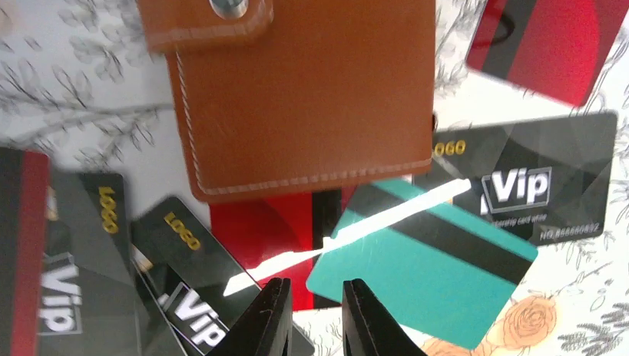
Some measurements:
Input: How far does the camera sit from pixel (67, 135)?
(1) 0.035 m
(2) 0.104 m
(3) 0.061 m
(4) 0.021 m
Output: (2) 0.104 m
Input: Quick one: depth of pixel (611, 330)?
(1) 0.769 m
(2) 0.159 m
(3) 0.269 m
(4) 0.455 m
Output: (2) 0.159 m
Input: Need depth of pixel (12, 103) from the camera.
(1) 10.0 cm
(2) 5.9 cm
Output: (1) 10.0 cm
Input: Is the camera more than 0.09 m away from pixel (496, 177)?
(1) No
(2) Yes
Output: (2) Yes
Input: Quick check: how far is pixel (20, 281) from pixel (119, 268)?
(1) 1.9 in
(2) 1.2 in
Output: (2) 1.2 in
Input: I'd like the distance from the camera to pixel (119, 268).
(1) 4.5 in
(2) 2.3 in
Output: (1) 4.5 in
